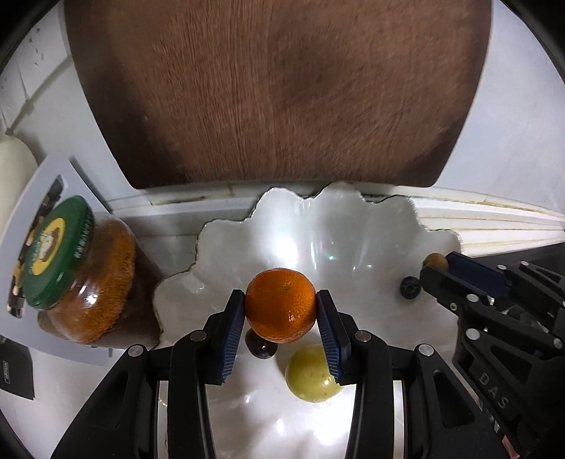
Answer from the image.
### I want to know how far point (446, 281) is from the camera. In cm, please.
10.0 cm.

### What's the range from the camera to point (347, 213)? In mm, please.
196 mm.

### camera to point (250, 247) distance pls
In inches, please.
7.3 in.

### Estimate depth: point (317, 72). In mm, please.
89 mm.

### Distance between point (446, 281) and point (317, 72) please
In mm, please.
139 mm.

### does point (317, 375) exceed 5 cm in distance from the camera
Yes.

